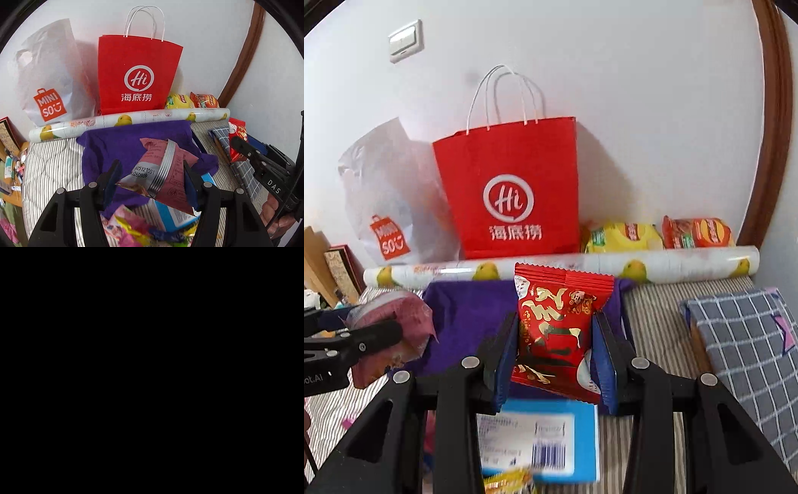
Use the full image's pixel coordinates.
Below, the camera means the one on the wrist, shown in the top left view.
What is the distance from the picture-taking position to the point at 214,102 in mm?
549

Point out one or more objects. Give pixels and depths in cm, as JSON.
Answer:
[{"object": "pink packet", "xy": [161, 170], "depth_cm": 9.5}]

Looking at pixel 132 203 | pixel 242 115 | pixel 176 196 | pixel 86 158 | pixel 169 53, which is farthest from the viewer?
pixel 242 115

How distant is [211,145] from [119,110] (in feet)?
1.172

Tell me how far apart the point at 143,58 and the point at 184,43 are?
9.02 inches

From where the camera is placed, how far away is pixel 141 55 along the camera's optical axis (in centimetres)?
24.9

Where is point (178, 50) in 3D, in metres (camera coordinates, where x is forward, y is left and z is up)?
(0.262, -0.079, 0.228)

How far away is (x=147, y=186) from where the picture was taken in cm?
8.9

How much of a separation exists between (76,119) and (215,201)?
36.0cm

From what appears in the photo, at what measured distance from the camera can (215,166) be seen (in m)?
0.294

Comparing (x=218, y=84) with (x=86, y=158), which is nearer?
(x=86, y=158)

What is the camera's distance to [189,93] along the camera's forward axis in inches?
21.88

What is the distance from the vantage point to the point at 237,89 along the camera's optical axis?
532 millimetres

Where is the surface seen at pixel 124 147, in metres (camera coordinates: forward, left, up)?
(0.322, 0.072, -0.045)

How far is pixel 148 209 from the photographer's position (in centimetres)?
22.3

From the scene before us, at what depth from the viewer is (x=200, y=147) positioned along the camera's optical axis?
353mm

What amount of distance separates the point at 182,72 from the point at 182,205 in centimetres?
50.1

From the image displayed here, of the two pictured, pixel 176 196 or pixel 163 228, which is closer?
pixel 176 196
